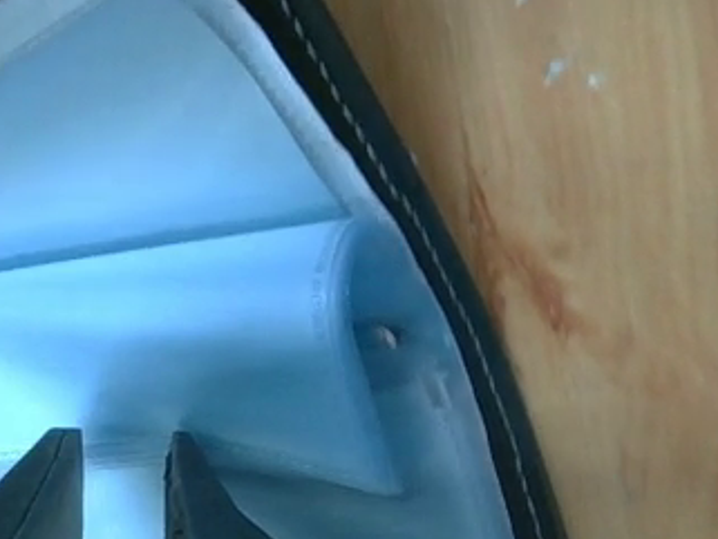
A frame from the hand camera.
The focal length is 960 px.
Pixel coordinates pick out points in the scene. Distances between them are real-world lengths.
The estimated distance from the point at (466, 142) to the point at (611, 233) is 0.022 m.
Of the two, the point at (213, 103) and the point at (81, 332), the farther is the point at (81, 332).
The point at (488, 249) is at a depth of 0.136 m.
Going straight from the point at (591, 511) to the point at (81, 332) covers 0.076 m.
